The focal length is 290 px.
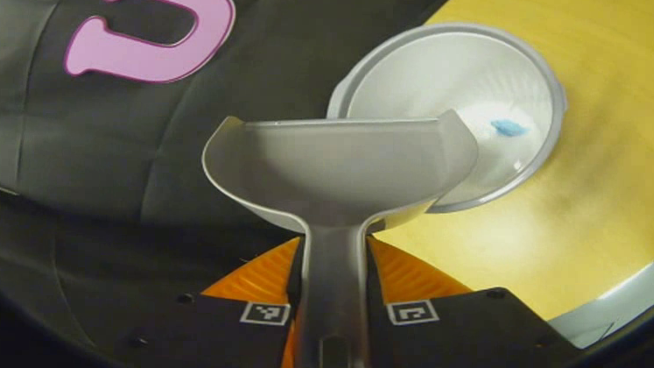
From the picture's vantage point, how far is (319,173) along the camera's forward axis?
0.199 meters

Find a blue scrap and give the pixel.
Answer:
(509, 128)

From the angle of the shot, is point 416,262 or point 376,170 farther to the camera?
point 376,170

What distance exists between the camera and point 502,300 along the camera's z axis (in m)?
0.072

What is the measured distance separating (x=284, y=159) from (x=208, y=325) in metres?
0.155

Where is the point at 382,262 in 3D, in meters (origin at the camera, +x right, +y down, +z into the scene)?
(0.024, 0.040, 0.118)

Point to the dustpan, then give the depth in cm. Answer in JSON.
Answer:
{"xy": [337, 168], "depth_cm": 19.8}

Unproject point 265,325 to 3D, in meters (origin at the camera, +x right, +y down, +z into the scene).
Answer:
(-0.019, 0.050, 0.074)

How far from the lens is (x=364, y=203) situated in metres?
0.181

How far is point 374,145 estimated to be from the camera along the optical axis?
199 millimetres

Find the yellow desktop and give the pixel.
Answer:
(635, 155)

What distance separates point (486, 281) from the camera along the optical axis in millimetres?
383

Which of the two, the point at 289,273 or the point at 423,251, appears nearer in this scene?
the point at 289,273

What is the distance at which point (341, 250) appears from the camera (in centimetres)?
13.2

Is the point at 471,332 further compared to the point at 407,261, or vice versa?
the point at 407,261

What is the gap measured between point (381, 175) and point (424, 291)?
11.0 cm

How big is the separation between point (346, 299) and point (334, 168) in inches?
4.45

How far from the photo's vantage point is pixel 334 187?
0.192m

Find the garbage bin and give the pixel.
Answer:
(530, 85)

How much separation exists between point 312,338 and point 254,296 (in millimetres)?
31

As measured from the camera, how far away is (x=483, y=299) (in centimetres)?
7.5
